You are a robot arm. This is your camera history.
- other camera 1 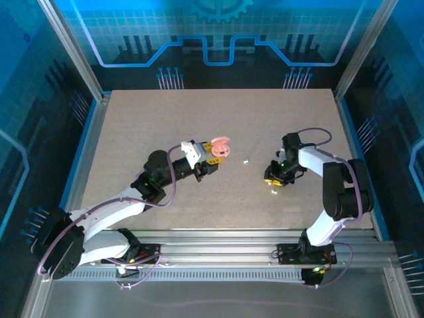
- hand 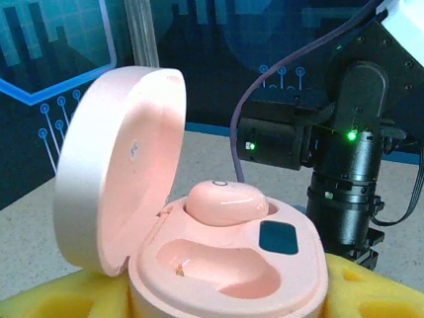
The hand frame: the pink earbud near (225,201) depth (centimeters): 9.2
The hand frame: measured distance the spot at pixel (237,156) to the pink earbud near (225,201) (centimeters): 28.2
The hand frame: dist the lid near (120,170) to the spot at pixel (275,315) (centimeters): 3.9
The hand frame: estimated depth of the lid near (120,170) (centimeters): 7.7
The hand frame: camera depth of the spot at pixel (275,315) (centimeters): 6.2
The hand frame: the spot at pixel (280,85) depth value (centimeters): 73.2
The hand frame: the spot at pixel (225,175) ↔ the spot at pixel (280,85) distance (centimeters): 21.7
